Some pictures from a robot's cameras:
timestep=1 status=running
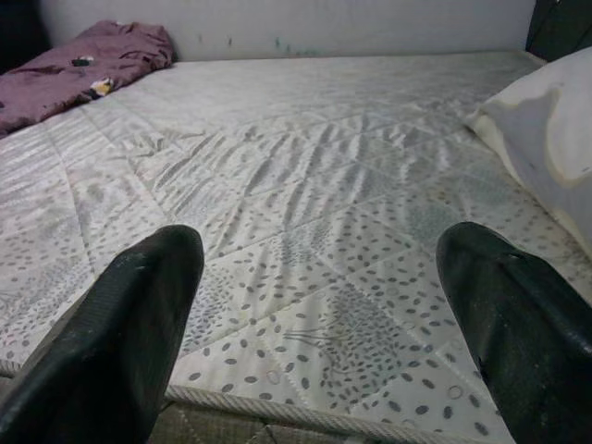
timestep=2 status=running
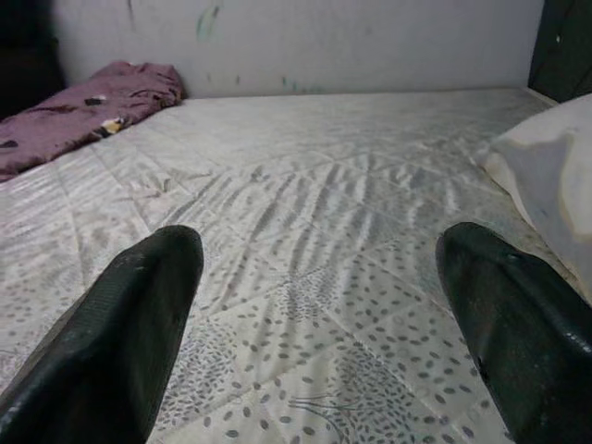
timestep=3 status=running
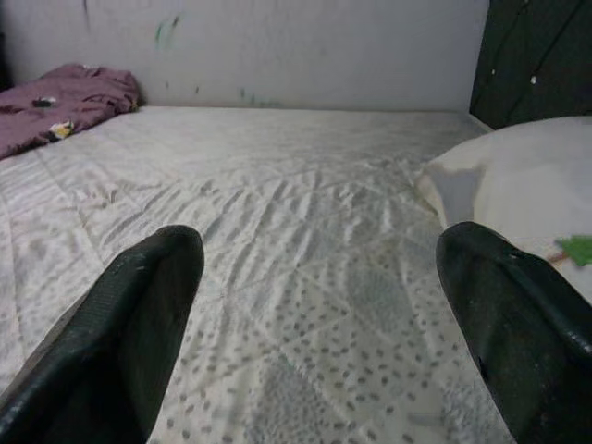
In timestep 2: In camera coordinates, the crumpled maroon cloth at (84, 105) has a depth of 50 inches.
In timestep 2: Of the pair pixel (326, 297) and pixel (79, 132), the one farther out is pixel (79, 132).
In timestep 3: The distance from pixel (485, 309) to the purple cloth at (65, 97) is 61 inches.
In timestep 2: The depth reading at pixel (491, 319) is 3 inches.
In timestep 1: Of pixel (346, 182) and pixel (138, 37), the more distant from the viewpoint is pixel (138, 37).
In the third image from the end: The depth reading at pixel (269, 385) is 10 inches.
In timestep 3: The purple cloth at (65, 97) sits 51 inches from the camera.
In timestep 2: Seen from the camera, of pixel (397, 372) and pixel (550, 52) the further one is pixel (550, 52).
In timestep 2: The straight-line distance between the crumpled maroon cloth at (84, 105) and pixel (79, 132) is 12 inches.
